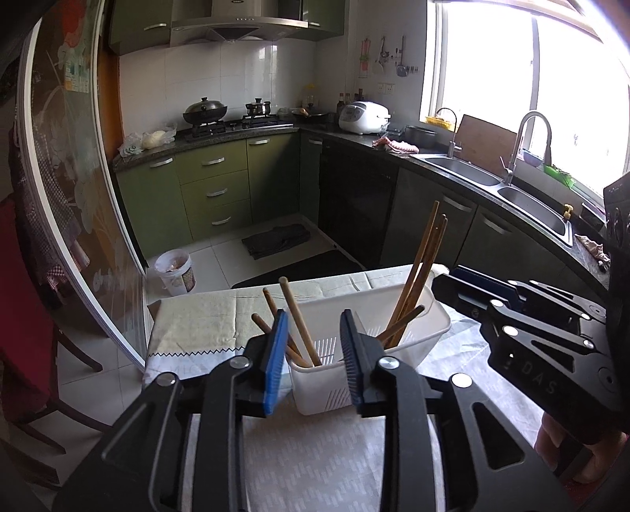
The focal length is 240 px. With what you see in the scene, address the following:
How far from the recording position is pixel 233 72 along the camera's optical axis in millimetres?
1440

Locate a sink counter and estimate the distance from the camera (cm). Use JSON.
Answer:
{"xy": [512, 189], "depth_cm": 81.2}

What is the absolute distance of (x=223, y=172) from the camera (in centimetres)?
142.0

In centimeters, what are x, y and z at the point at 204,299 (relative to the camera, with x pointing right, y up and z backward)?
(-19.2, -7.3, -39.5)

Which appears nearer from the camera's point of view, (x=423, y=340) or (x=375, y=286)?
(x=423, y=340)

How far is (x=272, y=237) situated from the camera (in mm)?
1760

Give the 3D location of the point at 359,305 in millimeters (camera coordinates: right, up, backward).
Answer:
(42, -43, -215)

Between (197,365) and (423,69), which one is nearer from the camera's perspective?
(197,365)

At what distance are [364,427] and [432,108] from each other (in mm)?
1728

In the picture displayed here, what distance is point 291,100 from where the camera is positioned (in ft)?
6.041

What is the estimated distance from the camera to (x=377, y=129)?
130.8cm

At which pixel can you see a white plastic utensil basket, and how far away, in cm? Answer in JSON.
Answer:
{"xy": [430, 322], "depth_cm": 20.0}

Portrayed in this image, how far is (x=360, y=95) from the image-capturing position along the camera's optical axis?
4.882ft

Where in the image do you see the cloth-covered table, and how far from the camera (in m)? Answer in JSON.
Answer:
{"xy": [205, 319], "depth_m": 0.361}

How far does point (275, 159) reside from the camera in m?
1.558

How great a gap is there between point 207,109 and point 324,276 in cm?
132.0

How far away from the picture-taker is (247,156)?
144.1cm

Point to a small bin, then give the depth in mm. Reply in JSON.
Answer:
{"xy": [175, 271], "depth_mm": 1193}

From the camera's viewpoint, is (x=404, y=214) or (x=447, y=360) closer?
(x=447, y=360)

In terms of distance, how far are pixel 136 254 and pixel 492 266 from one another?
6.276 ft

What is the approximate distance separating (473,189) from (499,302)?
806 mm
